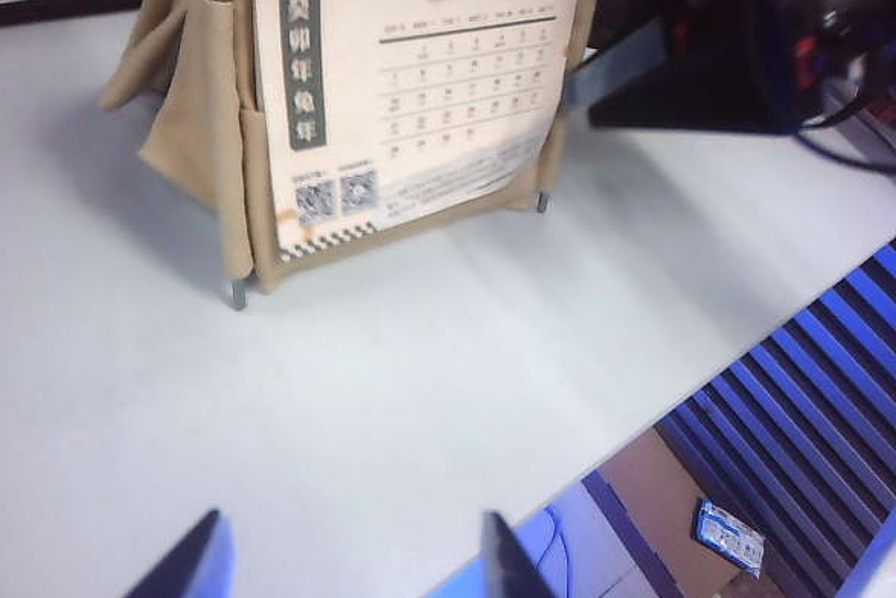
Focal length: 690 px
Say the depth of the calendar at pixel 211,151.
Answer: 25.4 cm
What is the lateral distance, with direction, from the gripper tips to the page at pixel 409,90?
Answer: 0.2 cm right
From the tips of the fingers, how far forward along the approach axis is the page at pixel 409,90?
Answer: 20.9 cm
